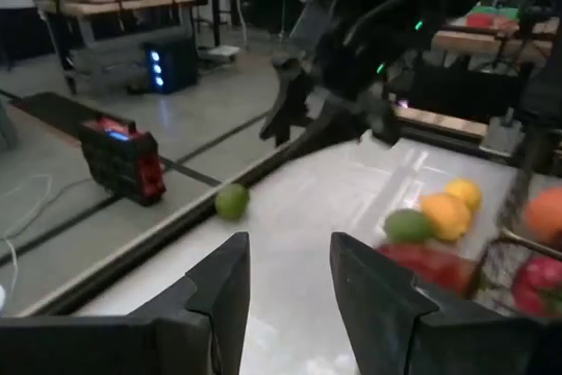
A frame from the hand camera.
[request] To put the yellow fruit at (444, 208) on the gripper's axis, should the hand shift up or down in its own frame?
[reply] Down
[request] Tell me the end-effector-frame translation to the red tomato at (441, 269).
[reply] 18.9 cm to the right, 15.1 cm down, 22.0 cm forward
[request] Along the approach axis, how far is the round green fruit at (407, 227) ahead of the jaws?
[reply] Approximately 28.6 cm
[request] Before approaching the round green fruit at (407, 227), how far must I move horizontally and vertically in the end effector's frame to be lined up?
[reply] 17.5 cm to the right, 13.2 cm down
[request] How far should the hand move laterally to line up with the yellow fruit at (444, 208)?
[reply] 22.7 cm to the right
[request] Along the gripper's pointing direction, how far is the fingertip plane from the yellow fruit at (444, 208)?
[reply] Approximately 30.2 cm
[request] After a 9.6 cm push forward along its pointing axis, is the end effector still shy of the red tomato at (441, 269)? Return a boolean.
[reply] True
